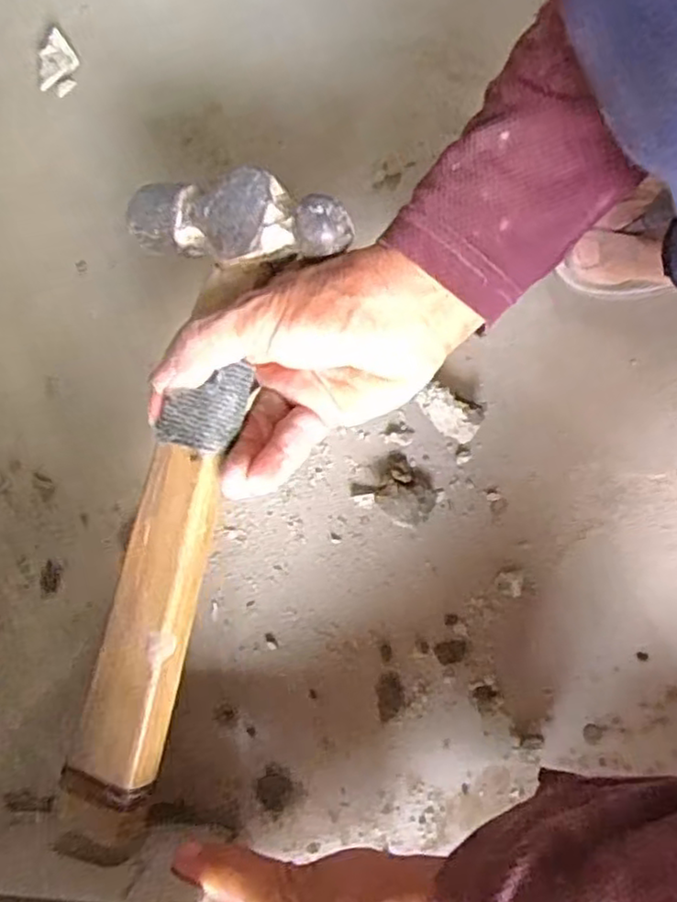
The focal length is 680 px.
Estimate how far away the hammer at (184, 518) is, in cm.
30.5
